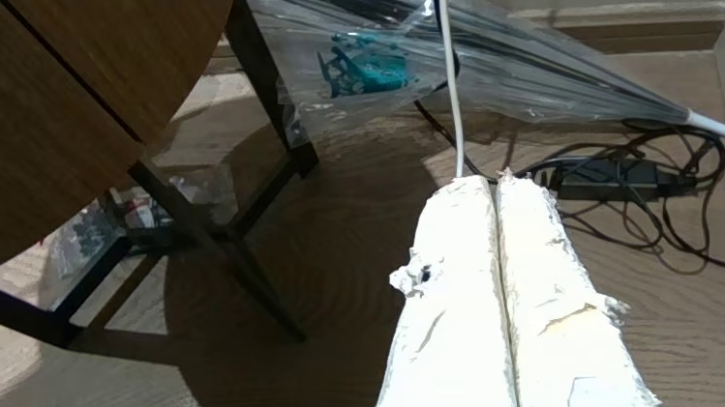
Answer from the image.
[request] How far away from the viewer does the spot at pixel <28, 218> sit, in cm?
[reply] 29.8 centimeters
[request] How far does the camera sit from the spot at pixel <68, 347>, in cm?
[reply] 76.4 centimeters
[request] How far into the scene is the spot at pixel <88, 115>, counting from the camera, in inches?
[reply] 11.4 inches
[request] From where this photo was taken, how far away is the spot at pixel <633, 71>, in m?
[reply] 0.801 meters
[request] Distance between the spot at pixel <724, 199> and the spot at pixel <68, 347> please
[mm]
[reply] 796 millimeters
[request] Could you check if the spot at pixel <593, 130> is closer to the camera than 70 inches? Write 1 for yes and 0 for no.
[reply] 1
